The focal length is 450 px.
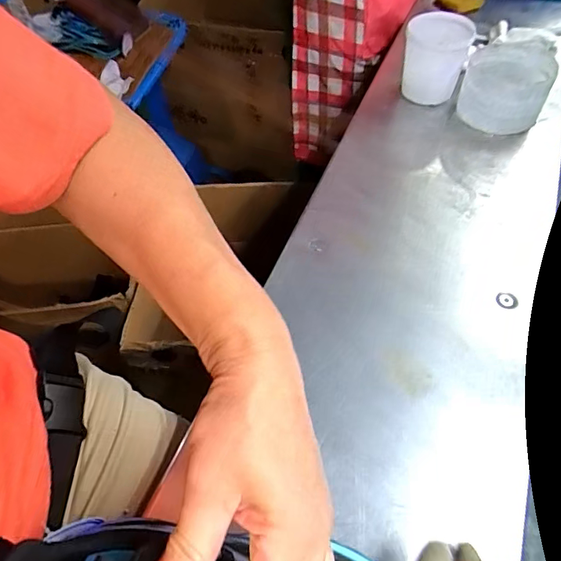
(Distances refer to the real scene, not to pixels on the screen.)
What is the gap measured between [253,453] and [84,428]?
9.07 inches

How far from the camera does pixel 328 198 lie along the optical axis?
0.476 m

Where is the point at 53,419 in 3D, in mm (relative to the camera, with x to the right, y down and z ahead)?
(-172, 105, 339)

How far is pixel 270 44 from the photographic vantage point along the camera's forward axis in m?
1.083

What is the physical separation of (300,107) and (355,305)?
508 millimetres

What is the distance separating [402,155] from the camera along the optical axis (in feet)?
1.685

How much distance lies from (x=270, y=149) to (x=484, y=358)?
3.707 feet

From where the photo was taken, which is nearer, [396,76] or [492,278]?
[492,278]

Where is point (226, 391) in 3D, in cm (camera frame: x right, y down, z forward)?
(-2.4, 4.9, 19.6)

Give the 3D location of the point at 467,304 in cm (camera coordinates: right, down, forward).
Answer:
(16.5, 2.1, 39.5)

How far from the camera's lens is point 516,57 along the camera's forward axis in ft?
1.704

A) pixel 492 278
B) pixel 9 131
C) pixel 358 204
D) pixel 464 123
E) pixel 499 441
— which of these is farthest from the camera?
pixel 464 123

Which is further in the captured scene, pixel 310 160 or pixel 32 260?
pixel 32 260

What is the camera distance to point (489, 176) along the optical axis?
1.592ft

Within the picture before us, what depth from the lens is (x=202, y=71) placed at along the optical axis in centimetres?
125.8

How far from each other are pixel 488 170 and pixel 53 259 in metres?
1.251

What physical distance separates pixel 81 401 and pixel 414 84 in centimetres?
51.3

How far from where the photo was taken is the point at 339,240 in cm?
44.3

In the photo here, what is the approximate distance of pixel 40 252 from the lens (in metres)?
1.334

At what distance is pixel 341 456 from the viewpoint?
326 millimetres

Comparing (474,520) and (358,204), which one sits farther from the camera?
(358,204)

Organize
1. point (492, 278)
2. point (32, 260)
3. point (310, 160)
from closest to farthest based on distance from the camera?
point (492, 278) → point (310, 160) → point (32, 260)

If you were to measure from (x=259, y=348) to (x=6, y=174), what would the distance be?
0.132 meters
